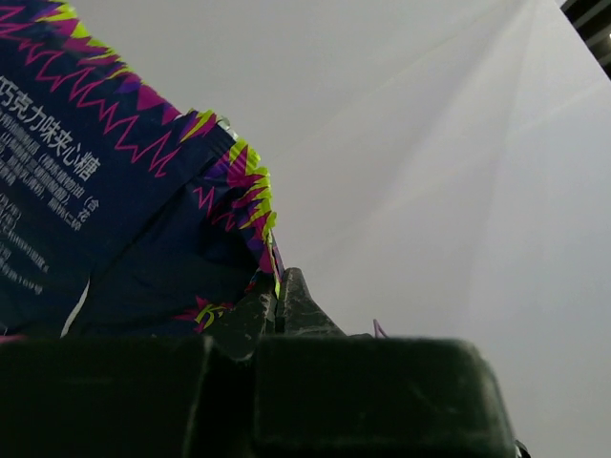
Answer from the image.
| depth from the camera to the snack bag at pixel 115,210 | 15 centimeters |
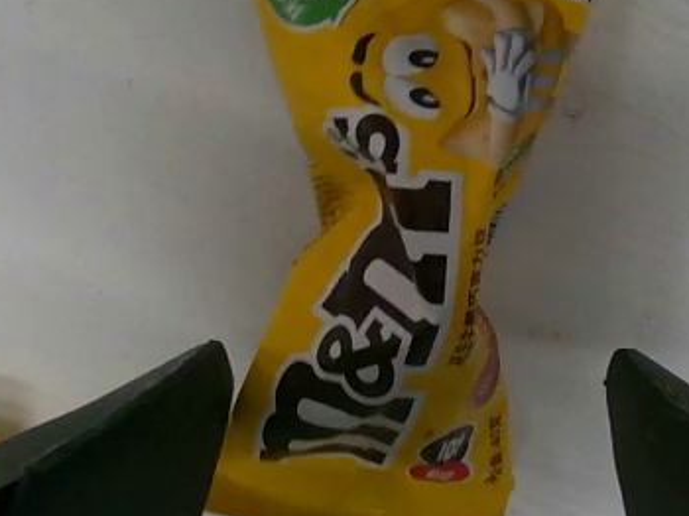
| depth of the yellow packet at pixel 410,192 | 12 centimeters |
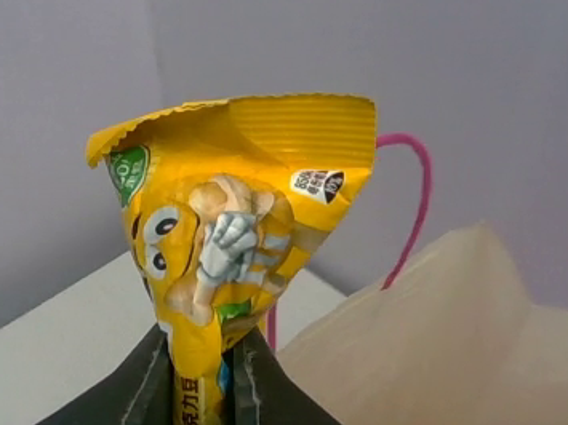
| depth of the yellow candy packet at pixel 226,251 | 11 centimeters |
